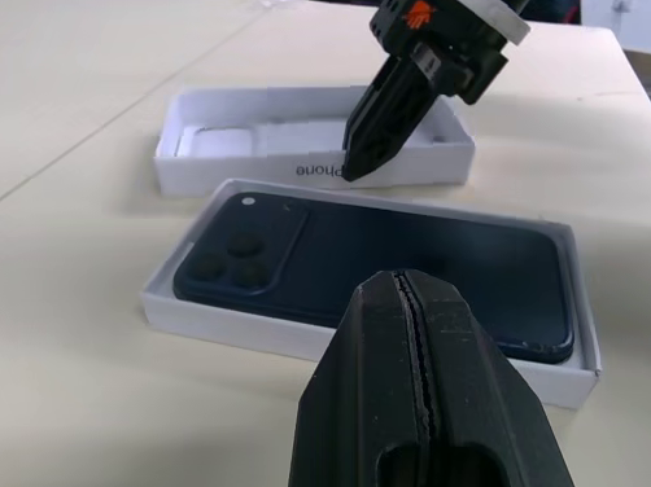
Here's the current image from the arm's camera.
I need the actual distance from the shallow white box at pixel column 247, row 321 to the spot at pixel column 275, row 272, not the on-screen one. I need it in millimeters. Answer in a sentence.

A string stretched from the shallow white box at pixel column 247, row 321 to the spot at pixel column 275, row 272 would measure 25 mm.

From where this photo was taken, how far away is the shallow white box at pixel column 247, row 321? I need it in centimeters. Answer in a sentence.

The shallow white box at pixel column 247, row 321 has a depth from the camera of 20.0 cm.

